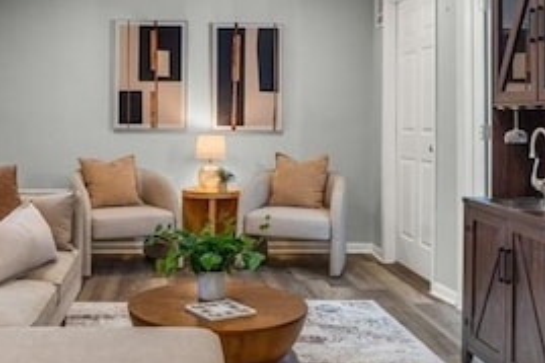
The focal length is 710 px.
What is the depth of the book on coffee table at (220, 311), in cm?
278.4
